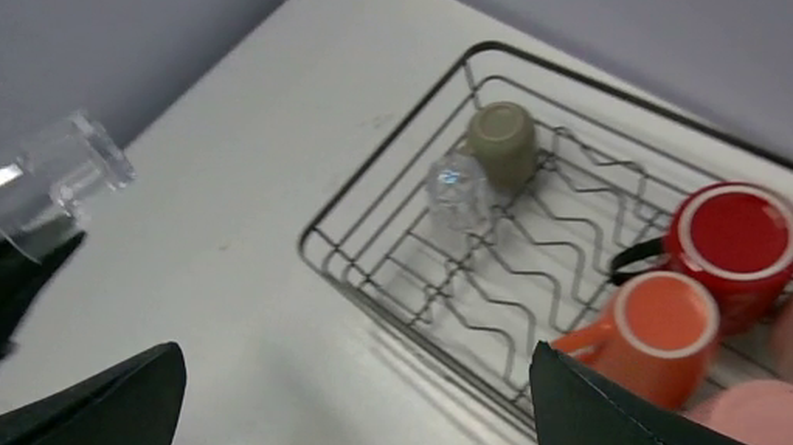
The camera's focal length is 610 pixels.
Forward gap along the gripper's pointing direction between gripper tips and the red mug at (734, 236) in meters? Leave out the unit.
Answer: 0.199
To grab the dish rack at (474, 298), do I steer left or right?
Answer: right
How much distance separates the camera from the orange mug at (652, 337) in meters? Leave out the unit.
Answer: 0.368
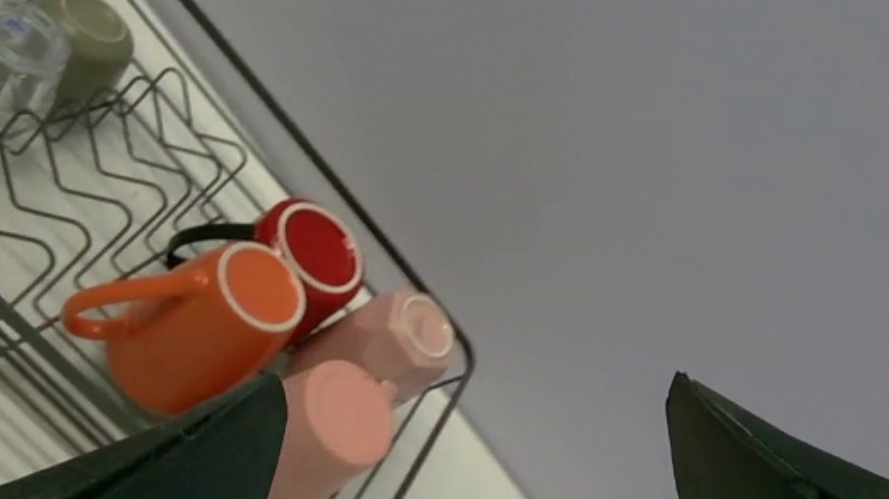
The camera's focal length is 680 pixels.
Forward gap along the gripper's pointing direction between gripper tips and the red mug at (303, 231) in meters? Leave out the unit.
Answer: 0.251
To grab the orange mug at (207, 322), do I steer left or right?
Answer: left
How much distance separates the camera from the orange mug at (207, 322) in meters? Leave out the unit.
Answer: 0.364
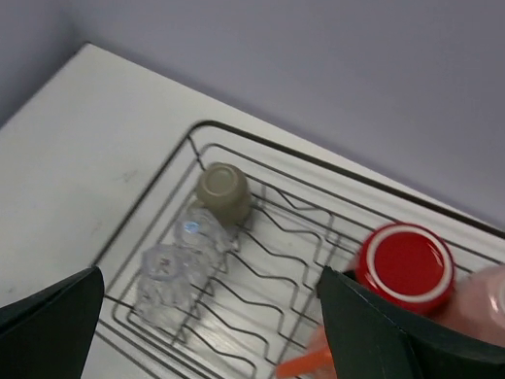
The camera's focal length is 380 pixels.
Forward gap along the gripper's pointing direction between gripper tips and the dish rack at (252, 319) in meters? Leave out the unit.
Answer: 0.123
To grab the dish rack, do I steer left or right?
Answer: right
